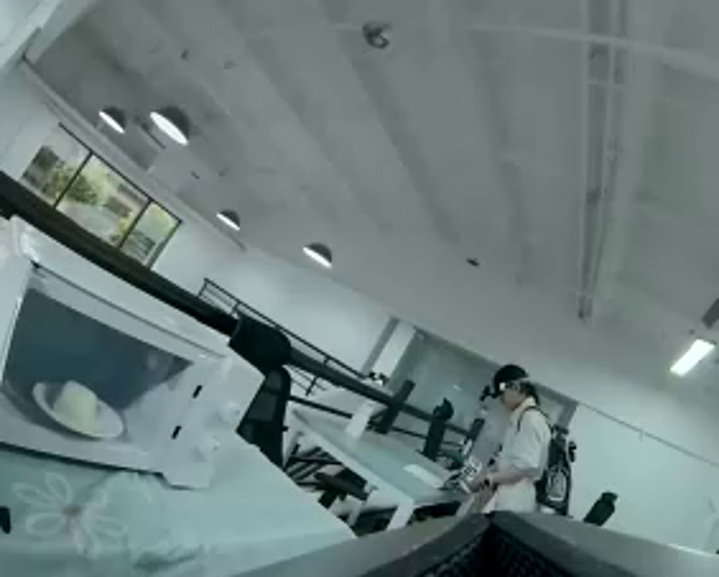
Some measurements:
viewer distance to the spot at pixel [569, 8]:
2.04 m
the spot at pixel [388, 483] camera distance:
1.47 m
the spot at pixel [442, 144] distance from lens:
4.13 m
